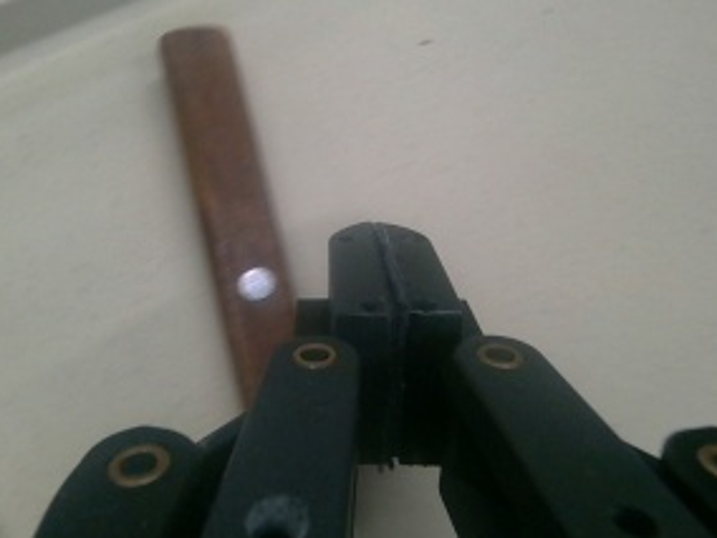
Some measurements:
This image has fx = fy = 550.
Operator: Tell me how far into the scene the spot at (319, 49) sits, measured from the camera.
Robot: It's roughly 144 millimeters from the lens.
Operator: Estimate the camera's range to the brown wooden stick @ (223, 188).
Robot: Looks like 116 millimeters.
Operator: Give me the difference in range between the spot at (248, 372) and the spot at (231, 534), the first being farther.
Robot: Approximately 54 millimeters.
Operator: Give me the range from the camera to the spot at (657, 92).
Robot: Maybe 170 millimeters.
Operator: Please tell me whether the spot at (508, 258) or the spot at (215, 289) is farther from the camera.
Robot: The spot at (508, 258) lies farther out.
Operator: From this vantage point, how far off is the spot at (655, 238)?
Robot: Around 150 millimeters.
